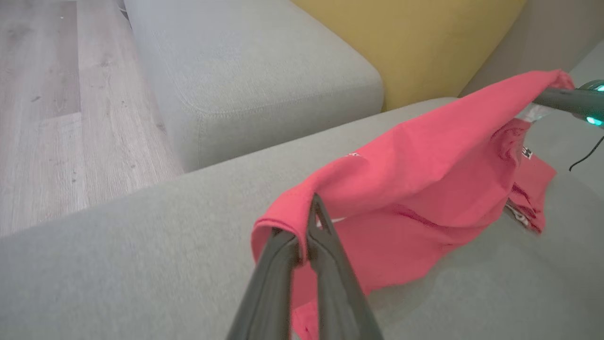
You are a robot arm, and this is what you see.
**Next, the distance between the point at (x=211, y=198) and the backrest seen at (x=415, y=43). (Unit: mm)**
648 millimeters.

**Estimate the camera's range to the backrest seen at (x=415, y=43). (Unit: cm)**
60.0 centimeters.

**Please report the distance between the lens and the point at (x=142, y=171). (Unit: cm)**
72.6 centimeters.

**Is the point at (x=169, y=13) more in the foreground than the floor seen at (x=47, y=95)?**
Yes.

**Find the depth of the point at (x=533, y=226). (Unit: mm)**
322 millimeters.

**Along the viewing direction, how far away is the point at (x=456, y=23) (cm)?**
52.6 centimeters.

